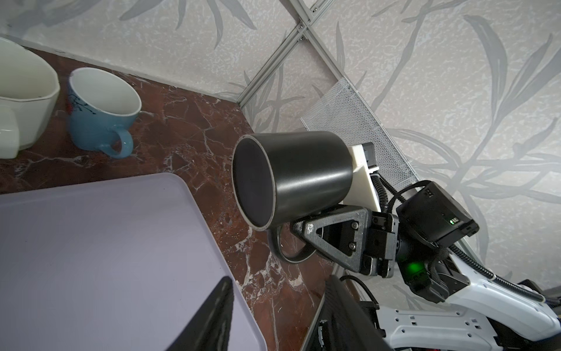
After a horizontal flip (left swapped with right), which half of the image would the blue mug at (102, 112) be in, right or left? Right.
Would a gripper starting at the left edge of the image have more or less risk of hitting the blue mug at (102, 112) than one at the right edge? More.
